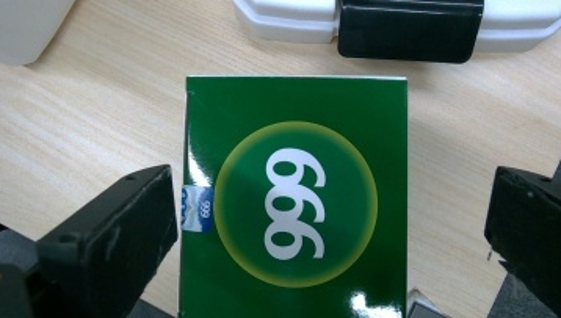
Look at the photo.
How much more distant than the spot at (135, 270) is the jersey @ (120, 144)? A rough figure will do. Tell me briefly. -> I can't spot any jersey.
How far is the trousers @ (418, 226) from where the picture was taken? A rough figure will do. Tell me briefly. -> This photo doesn't show any trousers.
